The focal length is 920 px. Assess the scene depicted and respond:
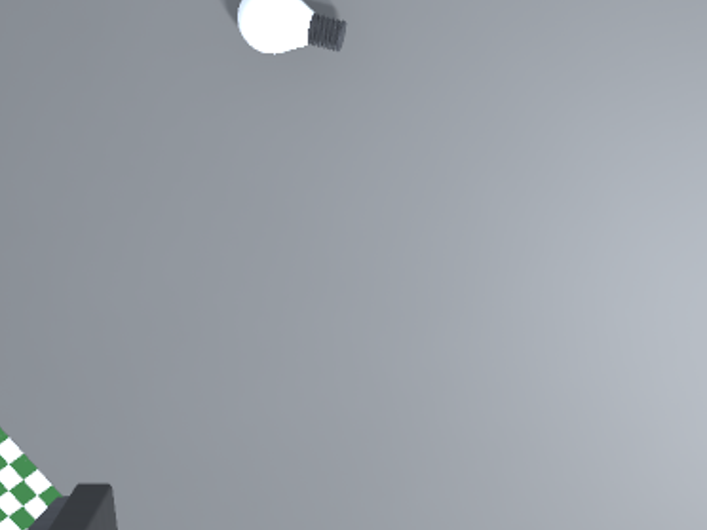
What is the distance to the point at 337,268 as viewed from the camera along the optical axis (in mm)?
441

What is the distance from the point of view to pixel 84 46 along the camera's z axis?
0.43m

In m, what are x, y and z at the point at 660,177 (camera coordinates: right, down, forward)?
(0.138, -0.039, 0.408)

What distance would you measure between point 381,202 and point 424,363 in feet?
0.27

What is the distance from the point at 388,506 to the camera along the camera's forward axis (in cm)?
47.3

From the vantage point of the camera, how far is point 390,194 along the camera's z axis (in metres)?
0.43

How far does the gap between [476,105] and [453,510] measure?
205mm

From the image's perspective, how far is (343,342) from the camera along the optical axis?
0.45 metres

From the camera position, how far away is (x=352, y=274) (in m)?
0.44

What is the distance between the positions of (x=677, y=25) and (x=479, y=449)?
0.718 feet

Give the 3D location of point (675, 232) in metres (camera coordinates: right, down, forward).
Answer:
(0.147, -0.015, 0.414)

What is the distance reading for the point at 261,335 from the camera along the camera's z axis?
0.46m

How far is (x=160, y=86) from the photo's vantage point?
0.43 metres
